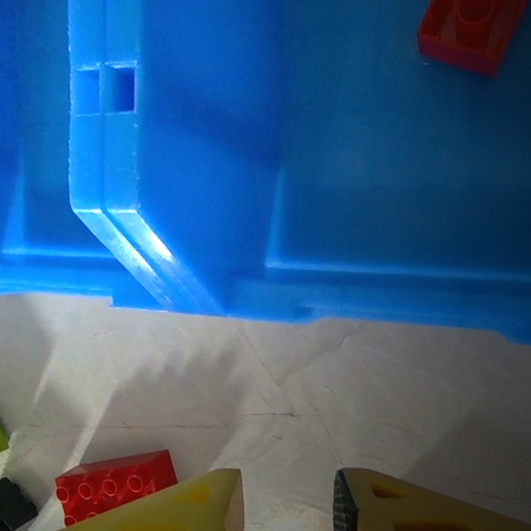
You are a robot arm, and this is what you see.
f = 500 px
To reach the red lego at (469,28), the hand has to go right.
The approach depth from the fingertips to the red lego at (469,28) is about fourteen centimetres.
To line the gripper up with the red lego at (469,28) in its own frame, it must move eight centimetres up.
